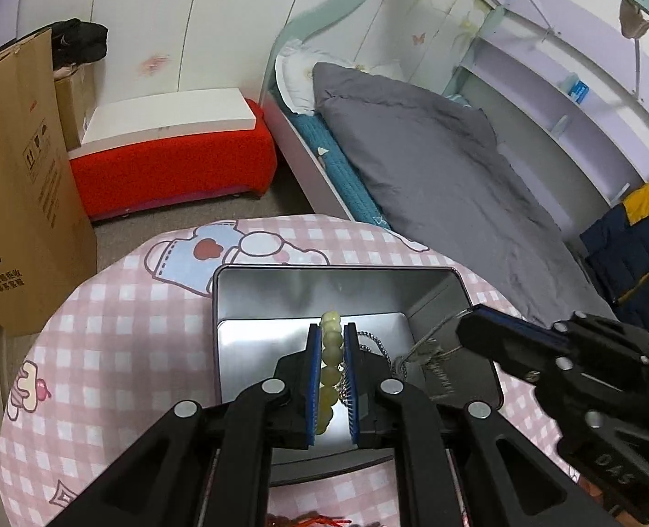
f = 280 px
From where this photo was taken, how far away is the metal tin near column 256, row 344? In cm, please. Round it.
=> 17 centimetres
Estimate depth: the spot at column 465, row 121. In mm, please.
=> 1153 millimetres
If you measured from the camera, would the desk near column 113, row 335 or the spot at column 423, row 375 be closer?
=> the desk near column 113, row 335
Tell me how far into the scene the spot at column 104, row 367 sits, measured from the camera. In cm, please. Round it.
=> 13 centimetres
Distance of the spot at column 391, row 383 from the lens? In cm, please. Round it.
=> 8 centimetres
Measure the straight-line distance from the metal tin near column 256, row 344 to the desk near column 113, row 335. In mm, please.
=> 96 millimetres
